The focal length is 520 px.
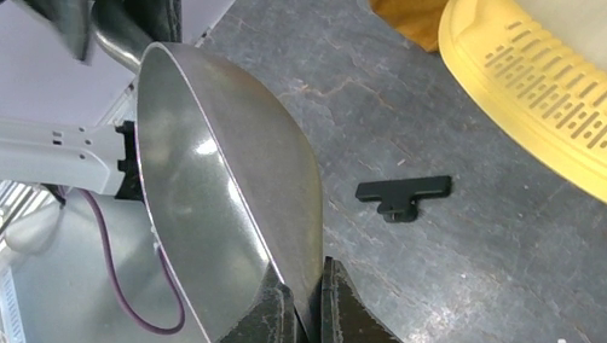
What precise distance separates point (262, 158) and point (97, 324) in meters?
0.714

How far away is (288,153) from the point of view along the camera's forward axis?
0.142 meters

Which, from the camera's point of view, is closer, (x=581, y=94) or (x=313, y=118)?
(x=581, y=94)

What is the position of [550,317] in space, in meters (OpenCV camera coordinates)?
(0.204, 0.120, 0.415)

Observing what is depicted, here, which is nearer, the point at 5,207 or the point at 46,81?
the point at 46,81

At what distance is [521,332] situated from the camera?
1.390 ft

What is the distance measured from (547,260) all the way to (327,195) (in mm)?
243

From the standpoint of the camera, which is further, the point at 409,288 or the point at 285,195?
the point at 409,288

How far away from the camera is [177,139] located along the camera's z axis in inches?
8.01

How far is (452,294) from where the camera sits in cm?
46.8

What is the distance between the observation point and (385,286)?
509 mm

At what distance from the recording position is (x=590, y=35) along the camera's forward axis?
0.469 metres

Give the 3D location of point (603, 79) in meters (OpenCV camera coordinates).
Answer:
(0.217, -0.067, 0.374)

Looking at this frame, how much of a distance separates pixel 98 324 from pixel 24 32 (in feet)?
1.414

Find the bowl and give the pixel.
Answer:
(219, 184)

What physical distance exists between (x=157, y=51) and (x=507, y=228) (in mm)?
377

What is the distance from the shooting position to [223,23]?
2.621 feet

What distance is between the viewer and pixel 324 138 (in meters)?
0.615
